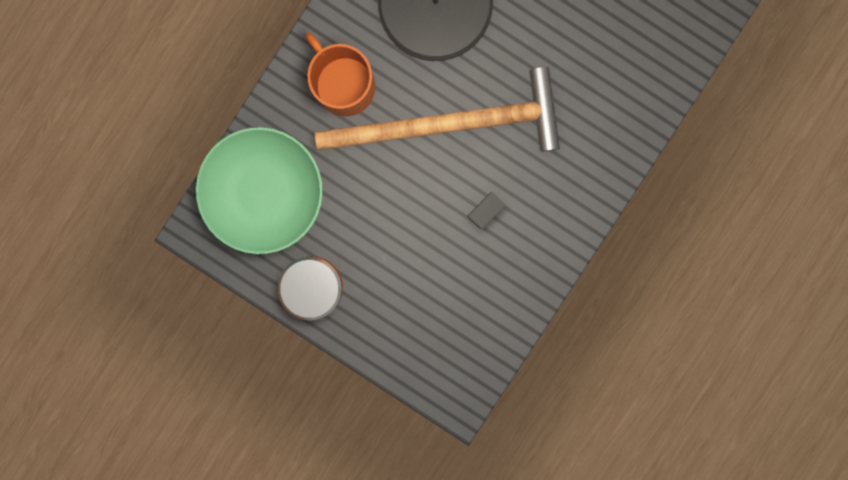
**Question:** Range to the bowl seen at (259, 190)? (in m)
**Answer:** About 1.3 m

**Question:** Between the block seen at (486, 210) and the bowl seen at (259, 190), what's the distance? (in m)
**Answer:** About 0.3 m

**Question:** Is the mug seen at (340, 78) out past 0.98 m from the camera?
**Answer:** Yes

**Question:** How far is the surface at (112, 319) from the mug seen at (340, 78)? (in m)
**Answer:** About 1.1 m

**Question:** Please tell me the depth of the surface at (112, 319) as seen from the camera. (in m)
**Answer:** About 2.2 m

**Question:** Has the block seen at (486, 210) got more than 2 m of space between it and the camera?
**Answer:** No

